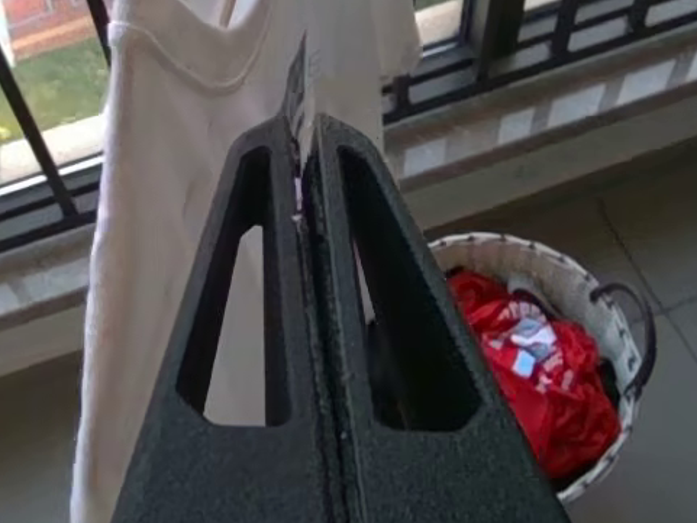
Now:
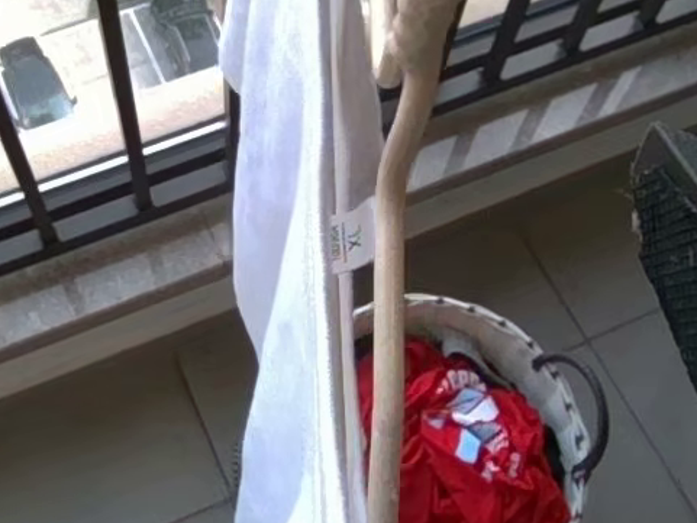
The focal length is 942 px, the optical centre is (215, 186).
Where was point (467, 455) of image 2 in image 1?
[523, 370]
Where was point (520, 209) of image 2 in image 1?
[600, 188]
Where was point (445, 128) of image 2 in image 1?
[521, 97]
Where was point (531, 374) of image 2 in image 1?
[589, 307]
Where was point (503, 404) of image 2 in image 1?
[561, 332]
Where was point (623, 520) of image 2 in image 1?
[696, 477]
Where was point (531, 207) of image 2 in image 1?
[610, 187]
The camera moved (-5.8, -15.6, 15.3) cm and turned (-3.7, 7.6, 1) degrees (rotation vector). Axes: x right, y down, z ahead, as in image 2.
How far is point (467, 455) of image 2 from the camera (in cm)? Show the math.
Match in image 1: (523, 370)
Lens distortion: small
Without the rotation = (523, 370) rotated by (3.7, -7.6, -1) degrees = (390, 298)
Shift in y = 298 - 455 = -157 px
Pixels from centre = 298 - 186 = 112 px
Depth = (focal length * move down - pixels from centre * move ahead) / shift = (942 * (-15.6) - 112 * 15.3) / (-157) = (-14695.2 - 1713.6) / (-157) = -16408.8 / (-157) = 104.5 cm
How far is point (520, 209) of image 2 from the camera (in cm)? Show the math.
Match in image 1: (600, 188)
Lens distortion: small
Without the rotation = (600, 188) rotated by (3.7, -7.6, -1) degrees = (461, 123)
Shift in y = 123 - 209 = -86 px
Pixels from centre = 123 - 186 = -63 px
Depth = (focal length * move down - pixels from centre * move ahead) / shift = (942 * (-15.6) - (-63) * 15.3) / (-86) = (-14695.2 - (-963.9)) / (-86) = -13731.3 / (-86) = 159.7 cm
